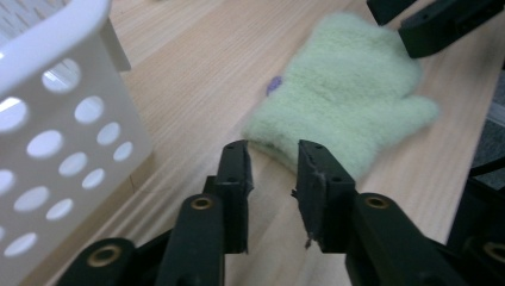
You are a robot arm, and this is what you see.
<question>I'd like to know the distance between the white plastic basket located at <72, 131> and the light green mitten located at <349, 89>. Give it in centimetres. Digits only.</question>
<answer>11.9</answer>
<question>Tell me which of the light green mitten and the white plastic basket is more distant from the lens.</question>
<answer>light green mitten</answer>
